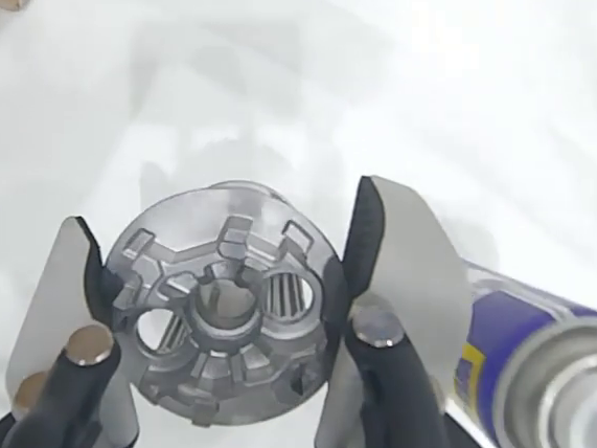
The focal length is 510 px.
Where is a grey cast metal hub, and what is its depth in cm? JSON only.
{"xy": [216, 308], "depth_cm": 10.3}
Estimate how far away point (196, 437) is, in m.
0.219
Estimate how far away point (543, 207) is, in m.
0.208
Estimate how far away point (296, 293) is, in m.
0.102
